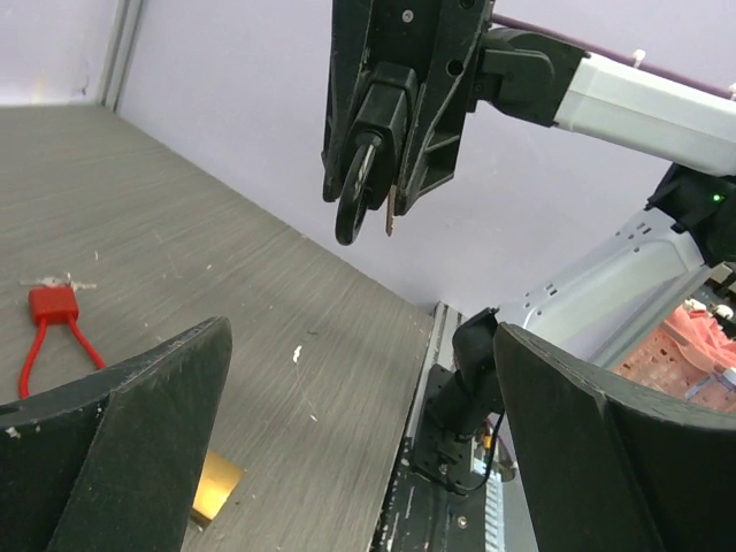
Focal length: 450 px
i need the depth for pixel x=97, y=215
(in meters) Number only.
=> 0.548
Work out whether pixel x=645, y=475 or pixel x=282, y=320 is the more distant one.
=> pixel x=282, y=320
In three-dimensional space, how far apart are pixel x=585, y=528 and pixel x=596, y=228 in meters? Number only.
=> 0.732
